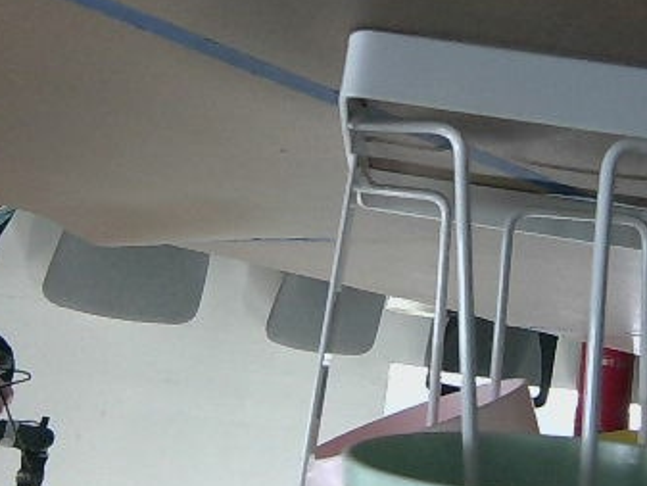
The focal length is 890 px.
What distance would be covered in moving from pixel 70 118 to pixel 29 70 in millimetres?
52

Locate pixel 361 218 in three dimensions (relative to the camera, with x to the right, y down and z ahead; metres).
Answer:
(0.018, -0.012, 0.409)

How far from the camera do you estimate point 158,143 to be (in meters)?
0.32

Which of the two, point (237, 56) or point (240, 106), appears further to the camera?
point (240, 106)

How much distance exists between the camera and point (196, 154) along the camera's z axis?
0.33 metres

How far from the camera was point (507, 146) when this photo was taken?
0.25 meters

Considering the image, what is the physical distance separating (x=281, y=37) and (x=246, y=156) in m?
0.13

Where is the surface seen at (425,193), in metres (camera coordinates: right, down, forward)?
(0.032, -0.016, 0.277)

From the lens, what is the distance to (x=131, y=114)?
28.4 cm

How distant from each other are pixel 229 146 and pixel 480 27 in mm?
153

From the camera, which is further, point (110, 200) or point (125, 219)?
point (125, 219)

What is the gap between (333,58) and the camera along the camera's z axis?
0.20 m

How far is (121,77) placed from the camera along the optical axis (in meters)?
0.25

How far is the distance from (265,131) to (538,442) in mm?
128

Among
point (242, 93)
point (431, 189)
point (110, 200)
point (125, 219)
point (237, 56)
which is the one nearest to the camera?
point (237, 56)

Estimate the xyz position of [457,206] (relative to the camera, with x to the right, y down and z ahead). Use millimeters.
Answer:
(30, -8, 201)

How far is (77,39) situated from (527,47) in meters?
0.11

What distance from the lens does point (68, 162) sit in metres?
0.39

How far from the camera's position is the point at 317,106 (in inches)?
9.55

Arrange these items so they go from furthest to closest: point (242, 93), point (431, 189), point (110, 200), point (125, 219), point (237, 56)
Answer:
1. point (125, 219)
2. point (110, 200)
3. point (431, 189)
4. point (242, 93)
5. point (237, 56)

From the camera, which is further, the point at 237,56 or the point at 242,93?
the point at 242,93

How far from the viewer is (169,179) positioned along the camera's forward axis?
15.29 inches

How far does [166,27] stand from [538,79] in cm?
8.4
